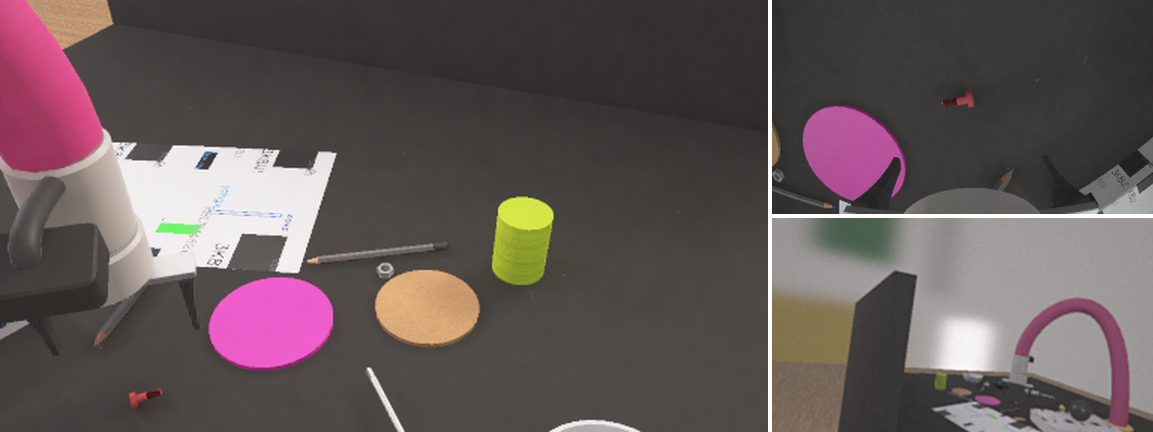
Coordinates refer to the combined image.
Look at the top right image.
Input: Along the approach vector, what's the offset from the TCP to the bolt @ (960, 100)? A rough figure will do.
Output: 1 in
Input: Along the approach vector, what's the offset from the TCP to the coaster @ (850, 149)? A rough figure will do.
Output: 1 in
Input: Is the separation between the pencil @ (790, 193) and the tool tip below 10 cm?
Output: No
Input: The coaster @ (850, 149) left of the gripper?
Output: Yes
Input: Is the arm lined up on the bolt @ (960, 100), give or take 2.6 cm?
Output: No
